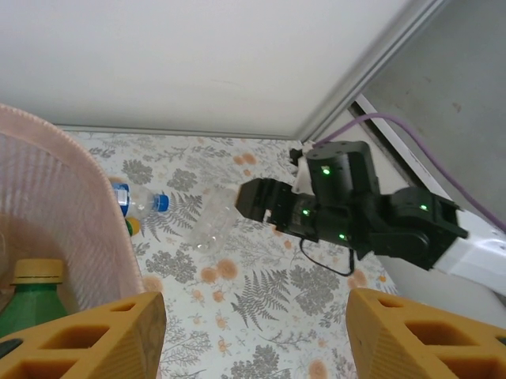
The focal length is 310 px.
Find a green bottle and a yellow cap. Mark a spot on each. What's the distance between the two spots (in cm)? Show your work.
Green bottle: pixel (35, 304), depth ~ 22.2 cm
Yellow cap: pixel (30, 272), depth ~ 22.6 cm
Difference across the image ~ 2.3 cm
Depth difference = 22.6 - 22.2 = 0.4 cm
Distance = sqrt(difference across the image**2 + depth difference**2) = sqrt(2.3**2 + 0.4**2) = 2.3 cm
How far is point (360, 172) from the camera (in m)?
0.333
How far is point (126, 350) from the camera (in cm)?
6.9
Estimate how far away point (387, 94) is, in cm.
89.9
